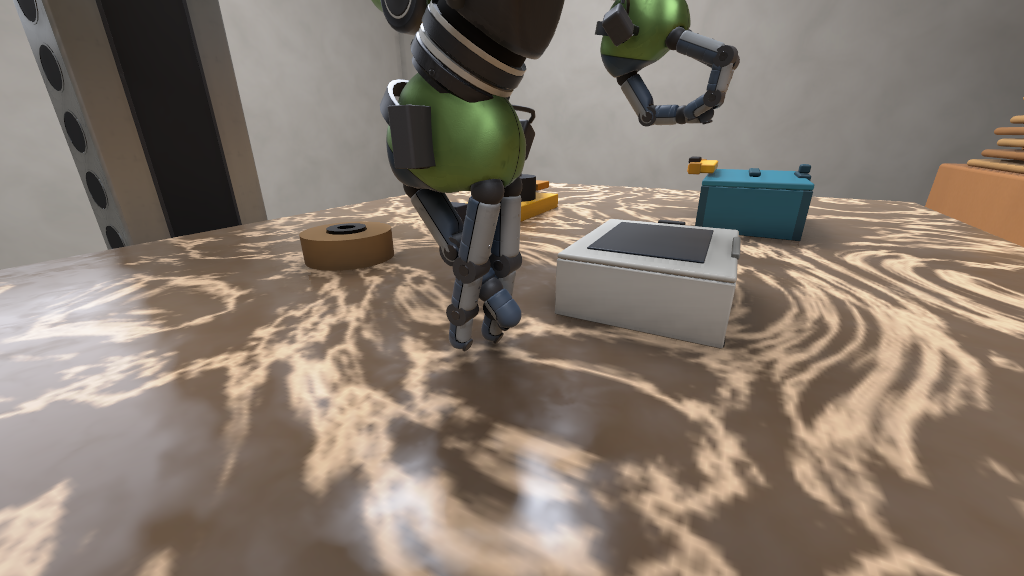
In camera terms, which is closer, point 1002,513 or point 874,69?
point 1002,513

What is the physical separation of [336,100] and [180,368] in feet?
12.79

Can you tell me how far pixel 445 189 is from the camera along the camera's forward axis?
0.24 m

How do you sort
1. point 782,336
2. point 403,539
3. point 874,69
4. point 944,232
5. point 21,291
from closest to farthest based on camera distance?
point 403,539
point 782,336
point 21,291
point 944,232
point 874,69

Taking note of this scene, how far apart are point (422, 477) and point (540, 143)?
376.8 centimetres

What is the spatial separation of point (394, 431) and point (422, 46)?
7.82 inches

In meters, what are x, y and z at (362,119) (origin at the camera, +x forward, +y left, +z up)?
(3.787, 1.416, 1.596)

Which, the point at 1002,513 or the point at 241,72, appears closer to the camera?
the point at 1002,513

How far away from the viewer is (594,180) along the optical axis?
353.7 cm

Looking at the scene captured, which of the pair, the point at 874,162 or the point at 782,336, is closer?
the point at 782,336

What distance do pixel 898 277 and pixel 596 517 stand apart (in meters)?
0.47

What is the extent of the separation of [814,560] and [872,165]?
3.49 metres

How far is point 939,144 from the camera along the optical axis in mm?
2464

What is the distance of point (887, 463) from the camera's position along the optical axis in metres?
0.19

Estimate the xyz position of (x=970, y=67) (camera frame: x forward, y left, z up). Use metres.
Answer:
(2.307, -2.645, 1.272)

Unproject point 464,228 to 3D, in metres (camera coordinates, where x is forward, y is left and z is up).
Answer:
(0.238, 0.028, 0.035)

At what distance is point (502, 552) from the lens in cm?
14.9

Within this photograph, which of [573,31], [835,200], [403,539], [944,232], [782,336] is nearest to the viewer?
[403,539]

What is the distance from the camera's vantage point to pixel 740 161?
2979 millimetres

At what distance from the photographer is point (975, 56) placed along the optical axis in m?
2.29

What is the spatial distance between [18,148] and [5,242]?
0.48m

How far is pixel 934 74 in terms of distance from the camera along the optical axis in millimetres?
2381

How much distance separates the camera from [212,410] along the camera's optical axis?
0.23 meters
